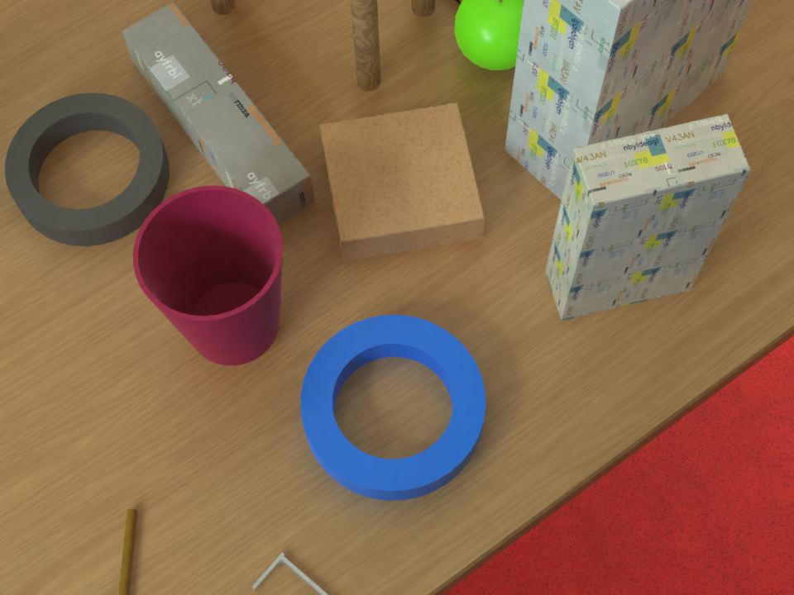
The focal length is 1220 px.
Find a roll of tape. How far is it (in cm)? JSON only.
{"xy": [372, 347], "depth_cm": 77.9}
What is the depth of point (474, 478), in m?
0.77
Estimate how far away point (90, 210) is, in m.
0.82
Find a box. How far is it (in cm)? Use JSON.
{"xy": [401, 182], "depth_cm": 81.8}
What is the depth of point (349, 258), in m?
0.82
